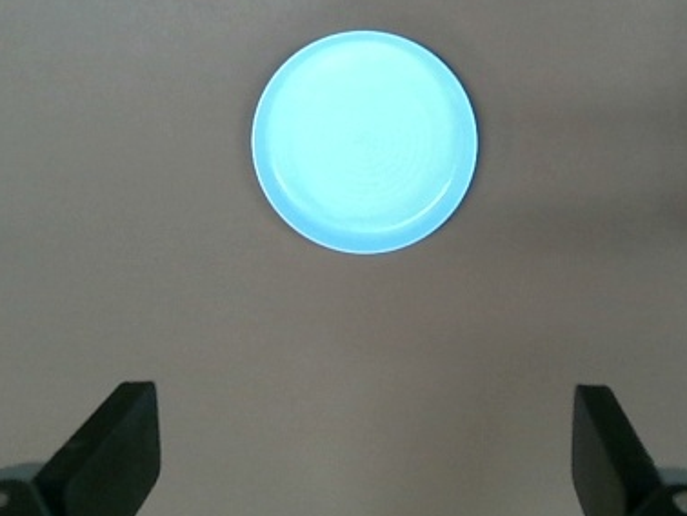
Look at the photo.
How much is the width of the light blue plate? [inches]
7.3
